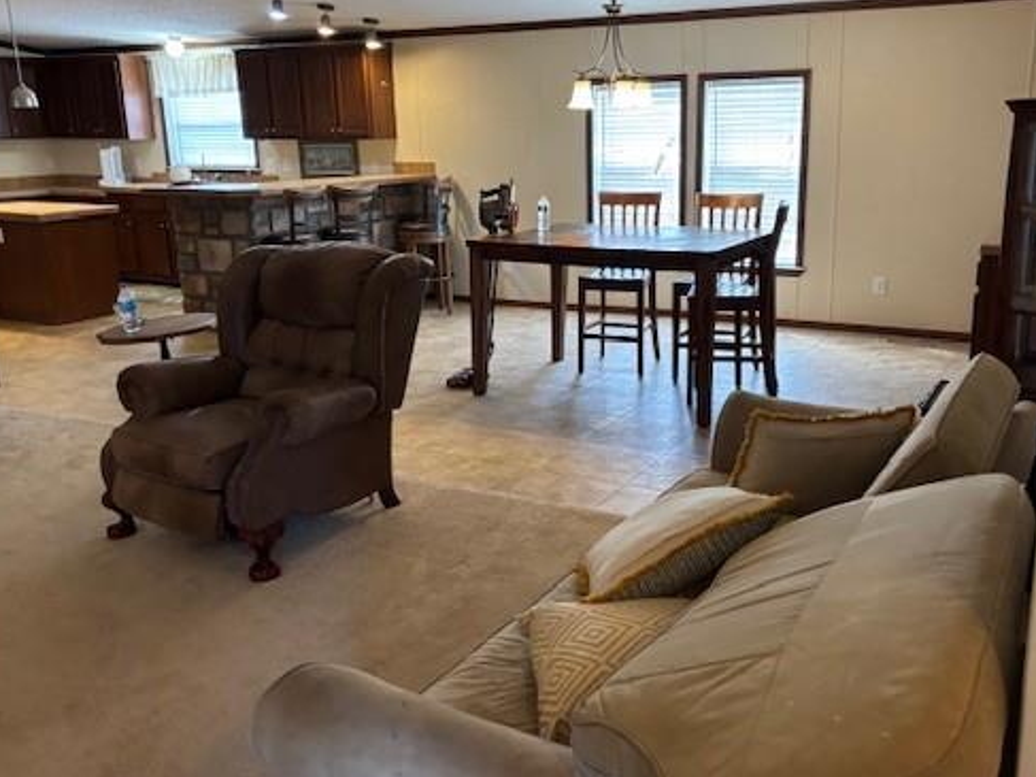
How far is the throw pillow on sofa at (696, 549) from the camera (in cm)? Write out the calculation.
Edges: (584, 601), (769, 494)
True size ≈ 37.3 cm
Size in pixels = √((769 − 584)² + (601 − 494)²) = 214 px
Focal length ≈ 930 px
Distance from the camera = focal length × true size / size in pixels = 930 × 37.3 / 214 = 162.1 cm
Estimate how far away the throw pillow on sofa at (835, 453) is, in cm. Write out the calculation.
Edges: (740, 445), (905, 440)
True size ≈ 35.1 cm
Size in pixels = √((905 − 740)² + (445 − 440)²) = 165 px
Distance from the camera = focal length × true size / size in pixels = 930 × 35.1 / 165 = 197.8 cm
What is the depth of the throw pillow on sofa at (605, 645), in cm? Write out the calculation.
Edges: (678, 599), (549, 739)
True size ≈ 30.3 cm
Size in pixels = √((678 − 549)² + (739 − 599)²) = 190 px
Distance from the camera = focal length × true size / size in pixels = 930 × 30.3 / 190 = 148.3 cm
